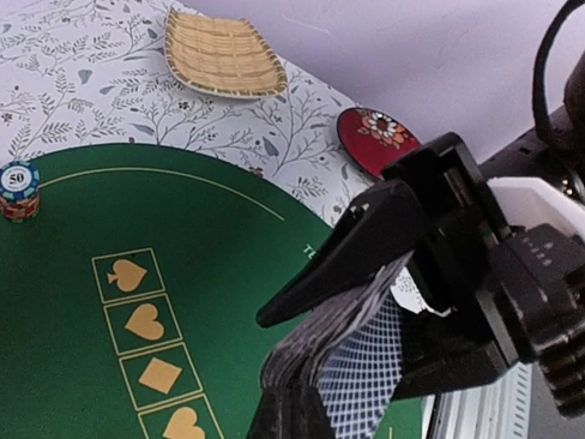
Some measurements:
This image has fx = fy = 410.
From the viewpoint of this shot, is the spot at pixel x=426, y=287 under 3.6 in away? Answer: no
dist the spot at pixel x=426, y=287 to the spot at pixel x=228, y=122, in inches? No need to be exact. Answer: 14 in
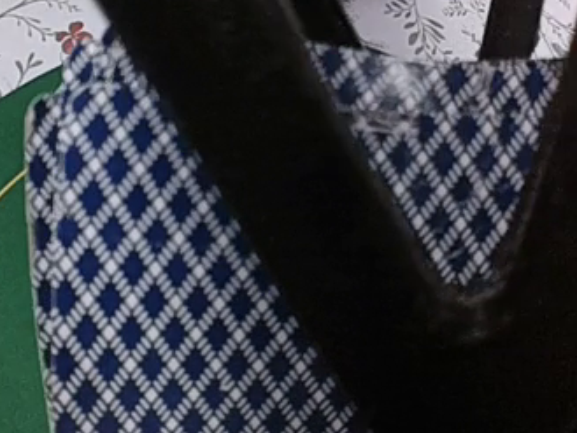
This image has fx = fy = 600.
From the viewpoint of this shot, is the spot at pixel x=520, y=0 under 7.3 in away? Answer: yes
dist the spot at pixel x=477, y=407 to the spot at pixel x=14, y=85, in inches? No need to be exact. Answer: 10 in
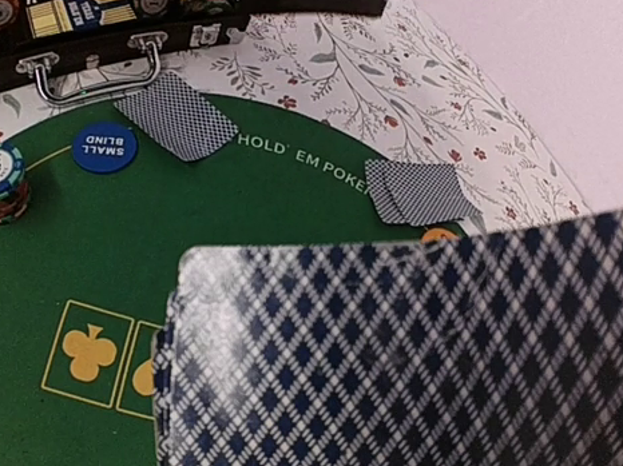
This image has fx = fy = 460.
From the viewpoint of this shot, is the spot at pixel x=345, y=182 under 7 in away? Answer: no
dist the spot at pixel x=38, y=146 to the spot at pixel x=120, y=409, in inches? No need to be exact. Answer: 8 in
